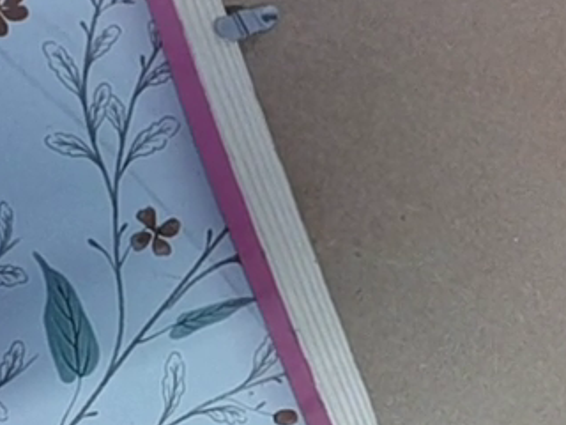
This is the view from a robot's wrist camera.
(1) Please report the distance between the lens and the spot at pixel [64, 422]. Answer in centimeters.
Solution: 15.1
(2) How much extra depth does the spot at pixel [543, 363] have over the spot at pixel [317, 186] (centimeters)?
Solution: 3.4
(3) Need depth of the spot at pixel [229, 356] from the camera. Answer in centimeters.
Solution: 17.3
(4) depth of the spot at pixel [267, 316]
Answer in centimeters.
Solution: 17.6
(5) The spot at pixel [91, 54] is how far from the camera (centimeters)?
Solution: 16.4
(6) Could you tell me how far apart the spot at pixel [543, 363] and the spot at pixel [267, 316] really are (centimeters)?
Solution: 11.1
